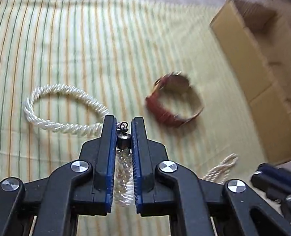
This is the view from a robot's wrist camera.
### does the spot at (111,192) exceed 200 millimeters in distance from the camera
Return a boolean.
false

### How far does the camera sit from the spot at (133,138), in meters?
It's roughly 0.105 meters from the lens.

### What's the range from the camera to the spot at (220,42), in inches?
Around 12.8 inches.

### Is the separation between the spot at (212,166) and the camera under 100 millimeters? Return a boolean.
false

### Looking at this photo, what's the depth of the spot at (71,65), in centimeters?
Roughly 22.5 centimeters.

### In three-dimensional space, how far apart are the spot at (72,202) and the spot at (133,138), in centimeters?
About 4.5 centimeters, straight-line.

